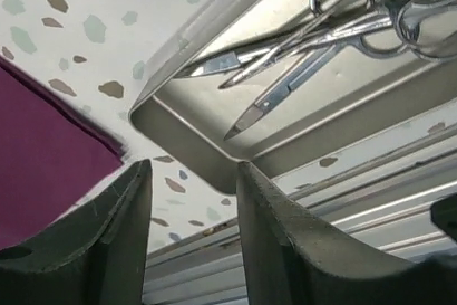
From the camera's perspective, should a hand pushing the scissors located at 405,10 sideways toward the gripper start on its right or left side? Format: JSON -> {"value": "right"}
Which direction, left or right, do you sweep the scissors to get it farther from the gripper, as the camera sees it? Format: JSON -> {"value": "right"}
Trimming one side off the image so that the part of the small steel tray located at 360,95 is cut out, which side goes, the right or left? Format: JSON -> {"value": "right"}
